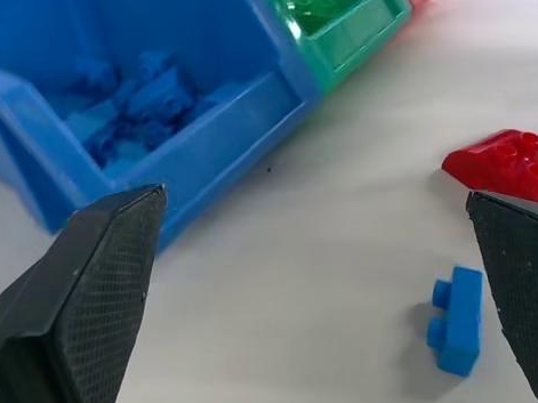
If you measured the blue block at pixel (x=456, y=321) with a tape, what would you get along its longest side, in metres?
approximately 0.036 metres
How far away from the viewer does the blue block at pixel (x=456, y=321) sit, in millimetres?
approximately 144 millimetres
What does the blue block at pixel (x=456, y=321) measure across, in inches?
approximately 0.6 inches
